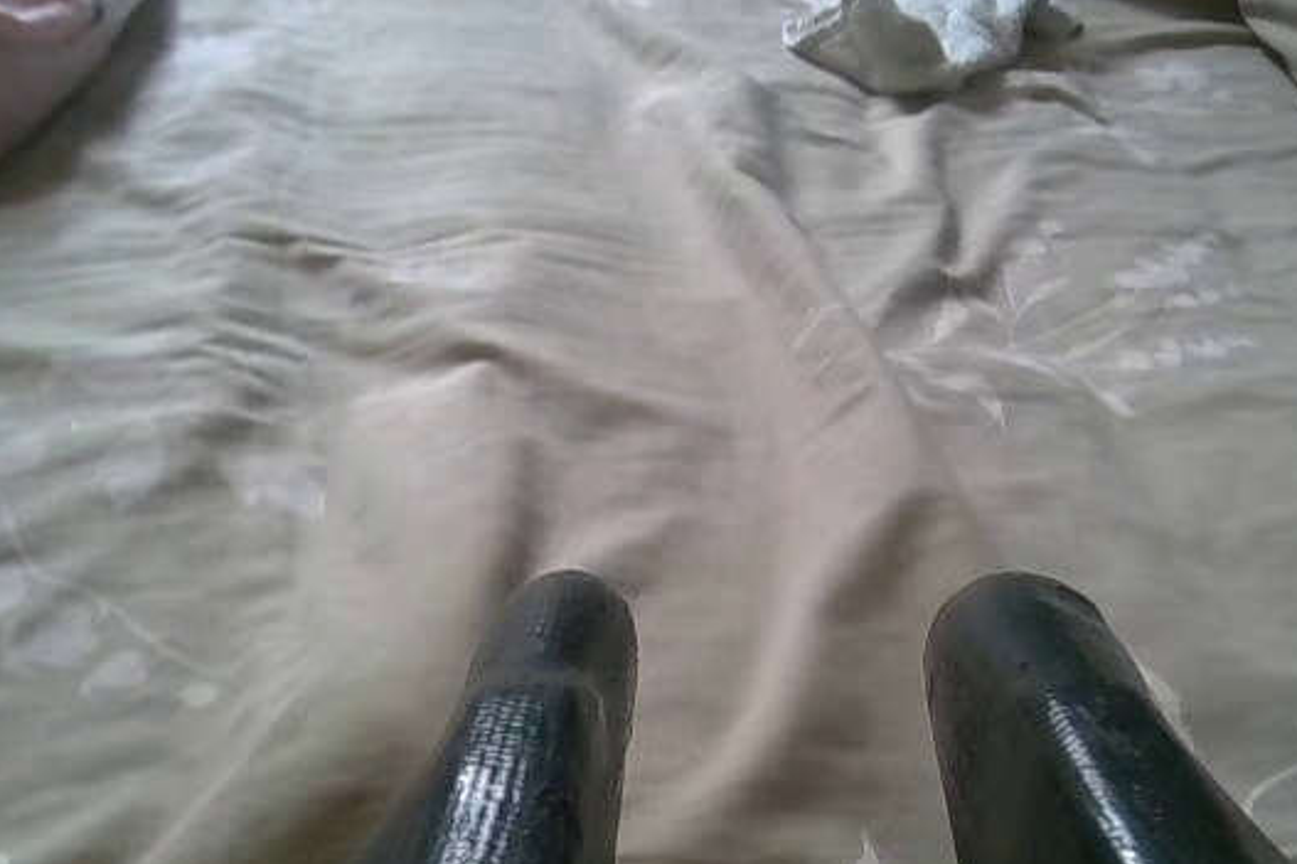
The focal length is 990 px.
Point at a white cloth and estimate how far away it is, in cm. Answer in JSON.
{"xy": [924, 30], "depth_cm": 49.8}
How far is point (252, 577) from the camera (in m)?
0.262
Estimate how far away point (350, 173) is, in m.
0.404
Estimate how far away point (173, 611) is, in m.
0.254
